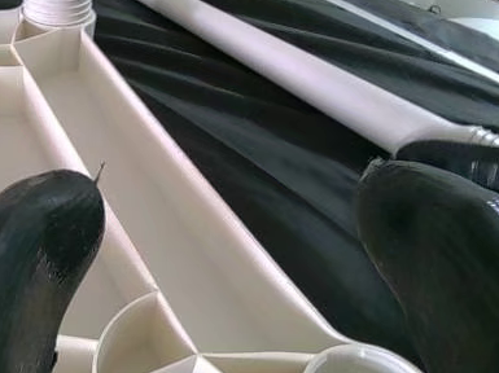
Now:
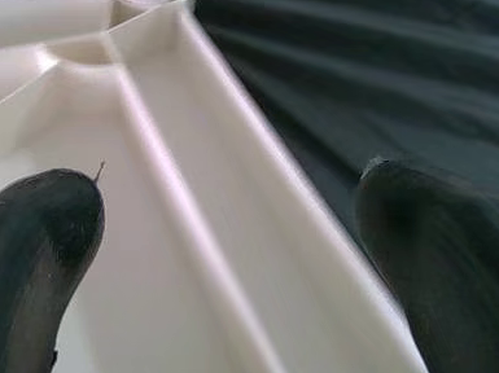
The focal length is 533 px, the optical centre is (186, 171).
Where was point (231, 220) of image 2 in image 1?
[115, 193]
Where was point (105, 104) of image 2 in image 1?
[11, 104]
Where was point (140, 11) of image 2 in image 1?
[44, 31]
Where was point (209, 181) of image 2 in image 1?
[97, 165]
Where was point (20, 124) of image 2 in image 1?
out of view
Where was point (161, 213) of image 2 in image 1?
hidden
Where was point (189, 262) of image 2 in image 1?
hidden
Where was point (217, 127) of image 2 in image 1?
[105, 126]
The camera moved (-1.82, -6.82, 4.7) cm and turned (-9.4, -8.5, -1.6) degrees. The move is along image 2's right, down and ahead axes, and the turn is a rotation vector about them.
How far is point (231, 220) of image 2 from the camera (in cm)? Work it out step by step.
In image 1: (115, 193)
Lens distortion: small
With the camera's turn undone = (115, 193) rotated by (9.4, 8.5, 1.6) degrees = (195, 104)
Shift in y = 104 - 220 = -116 px
Pixels from centre = 104 - 171 = -67 px
Depth = (focal length * move down - pixels from centre * move ahead) / shift = (533 * (-6.82) - (-67) * 4.7) / (-116) = (-3635.06 - (-314.9)) / (-116) = -3320.16 / (-116) = 28.6 cm
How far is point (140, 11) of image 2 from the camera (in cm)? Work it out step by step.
In image 1: (44, 31)
Lens distortion: small
With the camera's turn undone = (44, 31) rotated by (9.4, 8.5, 1.6) degrees = (126, -65)
Shift in y = -65 - 11 = -76 px
Pixels from centre = -65 - 171 = -236 px
Depth = (focal length * move down - pixels from centre * move ahead) / shift = (533 * (-6.82) - (-236) * 4.7) / (-76) = (-3635.06 - (-1109.2)) / (-76) = -2525.86 / (-76) = 33.2 cm
